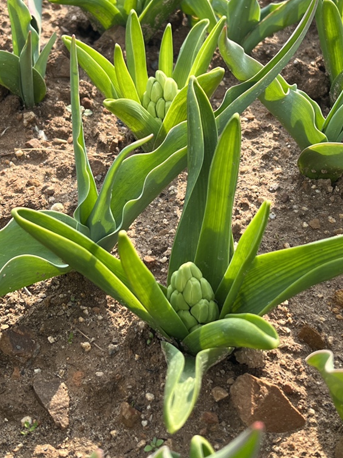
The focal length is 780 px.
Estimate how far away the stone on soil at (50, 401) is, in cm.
48.1
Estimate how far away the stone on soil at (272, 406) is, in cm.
47.1
